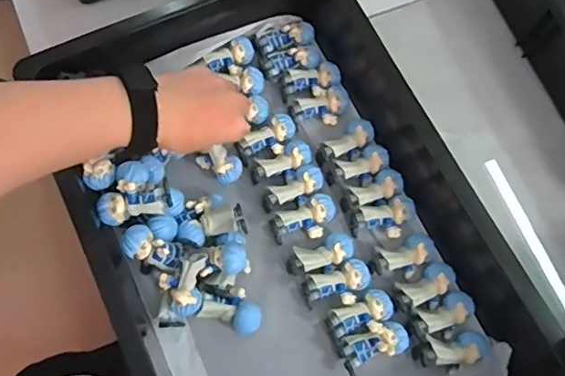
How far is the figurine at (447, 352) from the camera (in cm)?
46.5
